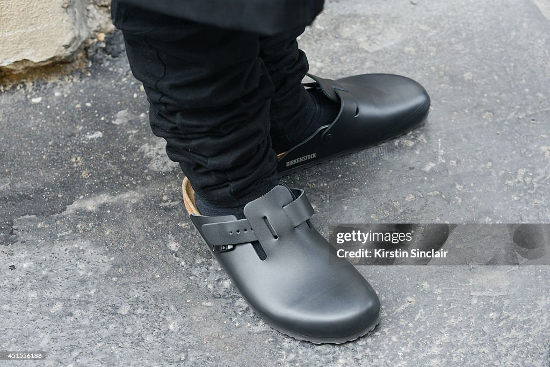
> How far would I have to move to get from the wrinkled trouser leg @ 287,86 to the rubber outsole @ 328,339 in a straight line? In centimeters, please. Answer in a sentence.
Taking depth into account, the wrinkled trouser leg @ 287,86 and the rubber outsole @ 328,339 are 27.4 centimeters apart.
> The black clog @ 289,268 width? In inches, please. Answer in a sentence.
The black clog @ 289,268 measures 3.9 inches across.
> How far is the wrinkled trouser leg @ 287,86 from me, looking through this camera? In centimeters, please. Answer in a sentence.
Measured from the camera, the wrinkled trouser leg @ 287,86 is 85.7 centimeters away.
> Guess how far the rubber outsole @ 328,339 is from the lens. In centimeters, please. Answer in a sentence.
The rubber outsole @ 328,339 is at a depth of 76.4 centimeters.
